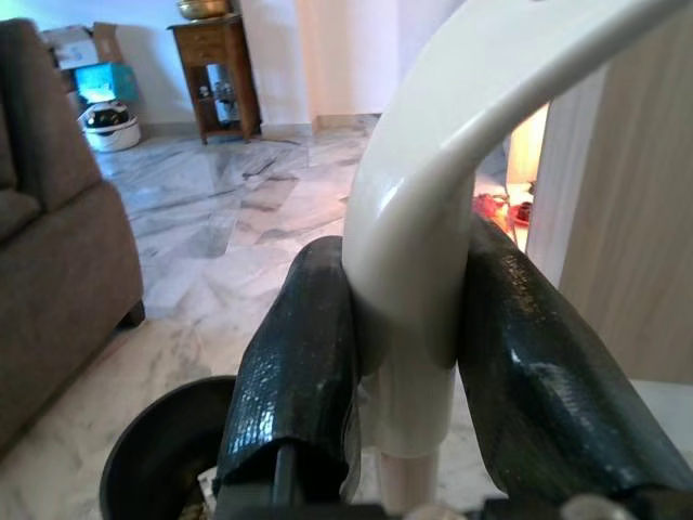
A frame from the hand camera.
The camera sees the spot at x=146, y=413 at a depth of 71.6 cm.
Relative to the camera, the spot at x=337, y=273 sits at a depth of 7.8 cm.
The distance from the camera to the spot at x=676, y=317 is 88.6 cm.
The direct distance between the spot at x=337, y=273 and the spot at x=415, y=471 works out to 6.8 cm.
